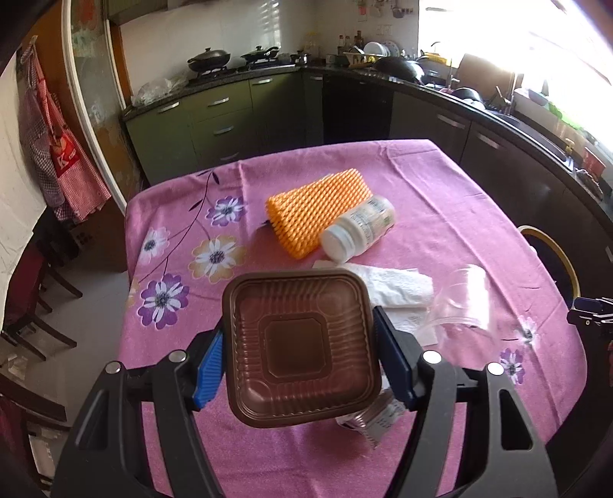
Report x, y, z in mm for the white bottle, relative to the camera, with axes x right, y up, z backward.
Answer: (51, 21, -225)
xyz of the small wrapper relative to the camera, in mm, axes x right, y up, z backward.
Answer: (43, -114, -124)
